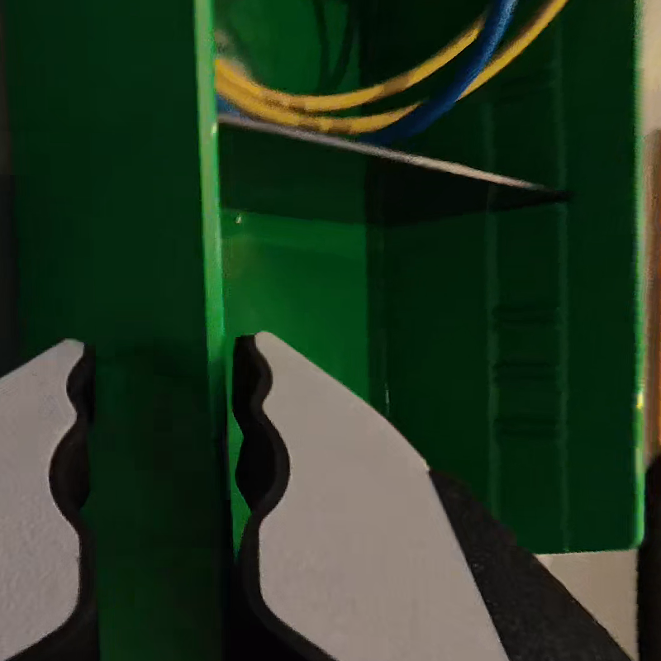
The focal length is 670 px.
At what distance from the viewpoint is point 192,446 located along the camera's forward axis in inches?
4.84

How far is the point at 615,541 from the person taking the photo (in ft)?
0.931

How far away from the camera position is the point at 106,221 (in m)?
0.143

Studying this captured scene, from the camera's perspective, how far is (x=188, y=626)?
125mm

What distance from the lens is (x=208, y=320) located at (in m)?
0.119

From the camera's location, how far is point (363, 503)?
8.9 cm

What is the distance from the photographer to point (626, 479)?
283 mm

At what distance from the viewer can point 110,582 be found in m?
0.145

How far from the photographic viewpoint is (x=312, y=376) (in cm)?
11.6
